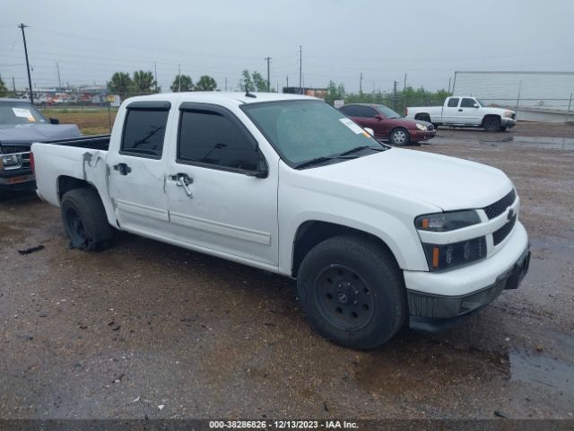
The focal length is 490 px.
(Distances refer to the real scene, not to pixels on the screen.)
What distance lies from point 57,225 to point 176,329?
12.8 ft

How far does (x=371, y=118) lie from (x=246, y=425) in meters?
15.8

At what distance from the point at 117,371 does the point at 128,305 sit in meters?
1.04

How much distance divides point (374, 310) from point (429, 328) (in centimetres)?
38

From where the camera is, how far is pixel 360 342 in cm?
347

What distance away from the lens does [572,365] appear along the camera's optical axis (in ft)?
10.9

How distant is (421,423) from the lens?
2.81 meters

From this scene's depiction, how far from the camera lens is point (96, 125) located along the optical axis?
24.3 m

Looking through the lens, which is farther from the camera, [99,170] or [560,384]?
[99,170]

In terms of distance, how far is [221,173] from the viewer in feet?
13.2

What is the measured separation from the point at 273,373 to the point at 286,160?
1547 mm

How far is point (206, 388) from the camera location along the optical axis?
3.14 m

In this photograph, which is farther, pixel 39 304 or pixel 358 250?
pixel 39 304

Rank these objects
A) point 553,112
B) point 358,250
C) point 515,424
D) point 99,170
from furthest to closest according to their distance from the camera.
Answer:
1. point 553,112
2. point 99,170
3. point 358,250
4. point 515,424

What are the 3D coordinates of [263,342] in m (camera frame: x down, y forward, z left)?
(0.96, 3.69, 0.18)

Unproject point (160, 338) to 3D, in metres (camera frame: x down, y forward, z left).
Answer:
(0.94, 3.77, 0.97)

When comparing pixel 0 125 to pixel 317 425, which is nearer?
pixel 317 425

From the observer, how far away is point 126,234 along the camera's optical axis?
6.25 meters

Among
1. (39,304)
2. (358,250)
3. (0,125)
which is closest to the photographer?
(358,250)

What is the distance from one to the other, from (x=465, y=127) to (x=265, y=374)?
22864 mm

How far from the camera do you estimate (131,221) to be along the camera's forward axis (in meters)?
4.96

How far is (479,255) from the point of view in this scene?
3.22 metres

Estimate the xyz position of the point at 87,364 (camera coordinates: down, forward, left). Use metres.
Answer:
(1.04, 3.43, 1.40)
